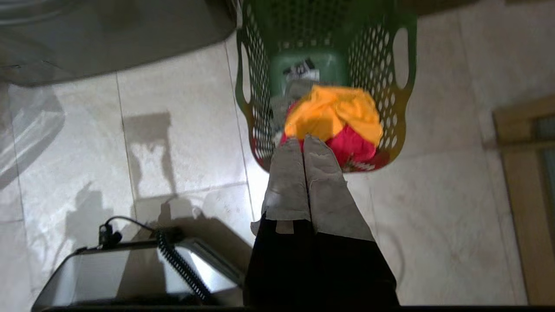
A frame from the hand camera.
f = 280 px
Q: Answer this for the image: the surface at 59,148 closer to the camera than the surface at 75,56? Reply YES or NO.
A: NO
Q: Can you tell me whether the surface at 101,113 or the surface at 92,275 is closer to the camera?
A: surface at 92,275
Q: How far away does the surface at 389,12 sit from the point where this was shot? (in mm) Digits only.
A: 516
